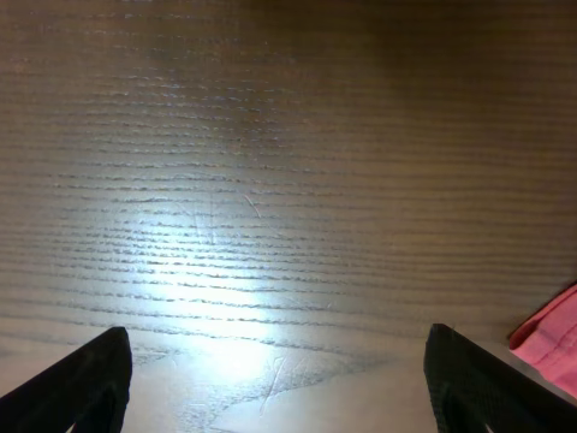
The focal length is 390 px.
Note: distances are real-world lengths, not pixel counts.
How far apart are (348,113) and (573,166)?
4.15 inches

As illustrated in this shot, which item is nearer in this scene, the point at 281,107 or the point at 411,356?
the point at 281,107

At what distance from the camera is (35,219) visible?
0.545 feet

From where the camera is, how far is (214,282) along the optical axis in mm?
183

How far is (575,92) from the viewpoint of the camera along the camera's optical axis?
0.165 metres

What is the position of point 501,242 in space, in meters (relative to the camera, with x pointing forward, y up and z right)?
(0.186, -0.012, 0.100)

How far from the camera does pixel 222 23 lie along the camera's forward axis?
0.481 ft

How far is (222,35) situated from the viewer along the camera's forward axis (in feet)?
0.486

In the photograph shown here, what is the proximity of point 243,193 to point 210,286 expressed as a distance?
49 mm

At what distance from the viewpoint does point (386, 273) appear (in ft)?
0.615

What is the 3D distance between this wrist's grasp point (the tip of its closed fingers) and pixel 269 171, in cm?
9.0

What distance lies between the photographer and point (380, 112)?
6.38 inches

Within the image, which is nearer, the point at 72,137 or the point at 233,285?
the point at 72,137

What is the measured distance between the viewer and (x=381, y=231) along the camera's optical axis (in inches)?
7.08

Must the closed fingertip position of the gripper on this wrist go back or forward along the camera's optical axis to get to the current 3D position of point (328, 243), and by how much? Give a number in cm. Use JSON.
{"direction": "forward", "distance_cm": 8.5}

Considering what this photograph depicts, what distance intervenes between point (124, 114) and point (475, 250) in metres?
0.168

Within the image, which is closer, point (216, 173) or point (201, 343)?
point (216, 173)

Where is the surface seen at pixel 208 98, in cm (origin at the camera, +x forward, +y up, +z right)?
(15.5, 4.8, -3.2)

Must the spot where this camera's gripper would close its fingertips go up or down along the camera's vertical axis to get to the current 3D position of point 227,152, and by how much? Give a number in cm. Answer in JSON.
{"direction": "up", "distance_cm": 6.1}

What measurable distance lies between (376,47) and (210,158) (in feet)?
0.262

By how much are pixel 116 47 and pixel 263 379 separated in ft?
0.555

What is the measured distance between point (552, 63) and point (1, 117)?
8.81 inches

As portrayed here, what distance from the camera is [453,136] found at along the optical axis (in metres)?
0.168

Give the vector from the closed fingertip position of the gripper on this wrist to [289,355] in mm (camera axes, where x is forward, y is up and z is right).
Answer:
(104, -36, 4)

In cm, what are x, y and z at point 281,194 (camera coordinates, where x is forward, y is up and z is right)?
(17.1, 1.0, -0.3)
